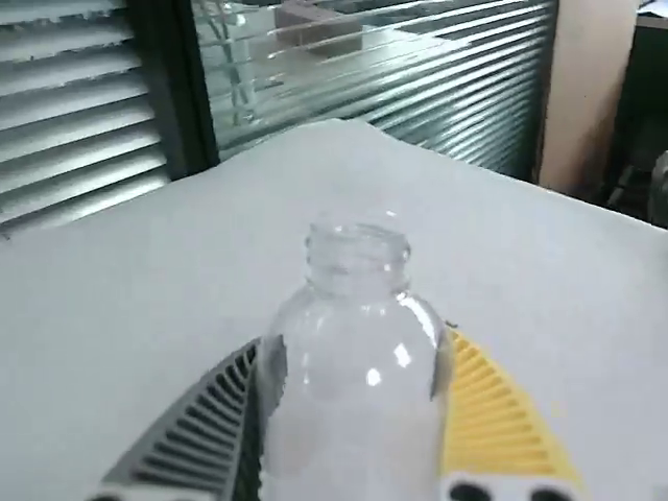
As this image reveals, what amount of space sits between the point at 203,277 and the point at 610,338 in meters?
0.260

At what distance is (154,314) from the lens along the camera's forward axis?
0.296 meters

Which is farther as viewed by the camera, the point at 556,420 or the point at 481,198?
the point at 481,198

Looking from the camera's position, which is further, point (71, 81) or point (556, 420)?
point (71, 81)

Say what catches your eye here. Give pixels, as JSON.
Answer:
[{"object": "clear bottle", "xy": [355, 406]}]

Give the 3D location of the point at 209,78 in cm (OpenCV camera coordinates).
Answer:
(-11.6, -16.1, 43.7)

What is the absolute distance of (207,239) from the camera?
36.1cm

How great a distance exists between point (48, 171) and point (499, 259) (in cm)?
34.4

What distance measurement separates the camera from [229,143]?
475 mm

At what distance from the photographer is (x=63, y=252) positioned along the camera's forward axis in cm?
34.9

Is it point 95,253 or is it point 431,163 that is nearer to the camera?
point 95,253

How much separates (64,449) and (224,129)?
1.068ft

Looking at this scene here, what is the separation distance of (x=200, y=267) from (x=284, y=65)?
0.862 ft

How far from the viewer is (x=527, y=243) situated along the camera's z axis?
357 mm

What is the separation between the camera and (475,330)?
28.4 centimetres

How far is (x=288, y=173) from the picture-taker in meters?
0.449

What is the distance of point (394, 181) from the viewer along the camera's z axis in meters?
0.438

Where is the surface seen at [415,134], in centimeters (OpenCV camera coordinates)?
(12.2, -17.7, 70.5)
